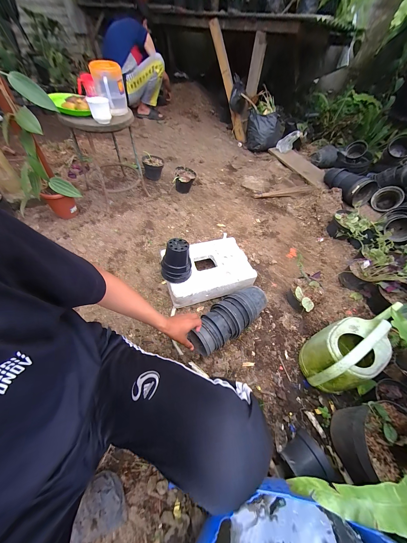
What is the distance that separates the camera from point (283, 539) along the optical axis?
1.427ft

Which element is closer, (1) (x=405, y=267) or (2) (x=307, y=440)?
(2) (x=307, y=440)

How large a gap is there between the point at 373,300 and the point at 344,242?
45.3cm

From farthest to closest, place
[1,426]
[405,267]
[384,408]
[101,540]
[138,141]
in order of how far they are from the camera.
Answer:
[138,141] → [405,267] → [384,408] → [101,540] → [1,426]

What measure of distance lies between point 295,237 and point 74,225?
133.7cm

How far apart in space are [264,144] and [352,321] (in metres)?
1.728

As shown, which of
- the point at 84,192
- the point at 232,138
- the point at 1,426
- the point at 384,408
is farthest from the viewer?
the point at 232,138

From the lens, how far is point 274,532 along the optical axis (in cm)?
44.6

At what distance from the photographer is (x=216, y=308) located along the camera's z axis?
753 mm

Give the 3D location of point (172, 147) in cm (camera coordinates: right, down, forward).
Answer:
(-28.2, -114.7, 174.0)

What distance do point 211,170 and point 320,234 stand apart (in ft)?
3.341

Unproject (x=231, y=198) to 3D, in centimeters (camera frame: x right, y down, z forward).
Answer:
(21.1, -55.2, 142.9)

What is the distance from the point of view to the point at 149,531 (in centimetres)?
48.5

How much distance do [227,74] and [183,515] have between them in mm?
2825

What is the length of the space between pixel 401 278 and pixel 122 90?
1495mm

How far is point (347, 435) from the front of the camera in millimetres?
568

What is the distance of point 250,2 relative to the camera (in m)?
1.573

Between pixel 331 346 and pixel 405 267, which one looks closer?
pixel 331 346

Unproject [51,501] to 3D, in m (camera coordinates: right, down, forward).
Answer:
(-0.239, 0.364, 0.298)

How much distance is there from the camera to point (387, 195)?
1359 mm

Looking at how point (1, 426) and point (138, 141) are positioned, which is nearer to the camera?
point (1, 426)

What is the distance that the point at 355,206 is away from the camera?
47.31 inches

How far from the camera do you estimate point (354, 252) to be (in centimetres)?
119.2
